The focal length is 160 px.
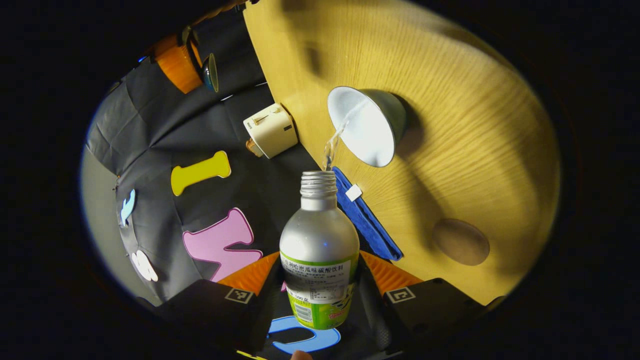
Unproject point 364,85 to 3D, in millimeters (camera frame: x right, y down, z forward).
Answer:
(42, -115, 135)

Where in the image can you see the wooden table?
[475, 150]

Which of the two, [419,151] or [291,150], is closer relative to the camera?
[419,151]

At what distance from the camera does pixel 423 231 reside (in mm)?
199

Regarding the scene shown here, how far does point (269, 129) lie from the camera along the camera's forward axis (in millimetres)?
489

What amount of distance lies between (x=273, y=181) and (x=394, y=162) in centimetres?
45.2

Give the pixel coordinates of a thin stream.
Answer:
(332,142)

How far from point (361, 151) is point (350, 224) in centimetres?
7.6

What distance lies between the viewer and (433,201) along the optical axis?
15.1 cm

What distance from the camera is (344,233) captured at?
0.10 meters

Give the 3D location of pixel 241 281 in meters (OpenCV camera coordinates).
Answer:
(-0.054, 0.073, 0.076)

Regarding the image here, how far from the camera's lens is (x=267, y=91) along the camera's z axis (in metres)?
0.71

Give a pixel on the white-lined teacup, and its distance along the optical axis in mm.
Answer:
[367, 125], 121 mm

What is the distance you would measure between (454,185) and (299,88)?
13.28 inches

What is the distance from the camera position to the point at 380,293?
0.220 feet

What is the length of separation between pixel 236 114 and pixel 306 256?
2.705 feet

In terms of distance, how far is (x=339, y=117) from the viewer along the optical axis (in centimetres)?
14.1

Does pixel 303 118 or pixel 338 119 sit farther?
pixel 303 118

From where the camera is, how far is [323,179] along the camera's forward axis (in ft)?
0.34

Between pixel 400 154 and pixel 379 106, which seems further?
pixel 400 154
